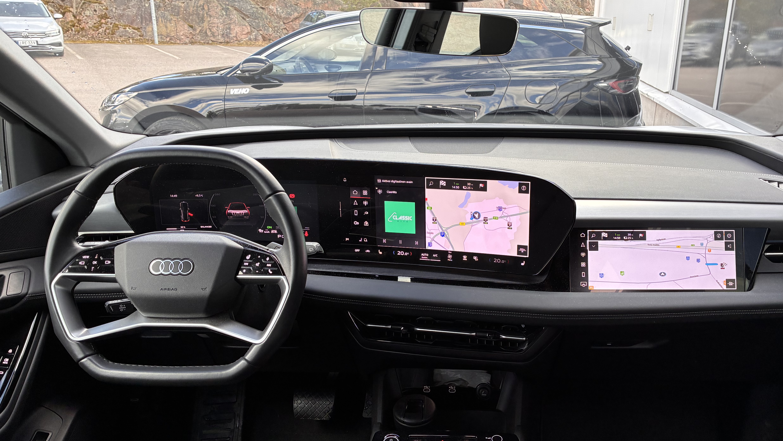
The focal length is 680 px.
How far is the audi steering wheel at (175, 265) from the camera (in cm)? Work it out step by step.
Edge pixels: (43, 270), (306, 270)
Real size ≈ 38.0 cm
Apparent size = 306 − 43 = 263 px
Distance from the camera = focal length × real size / apparent size = 680 × 38.0 / 263 = 98.3 cm
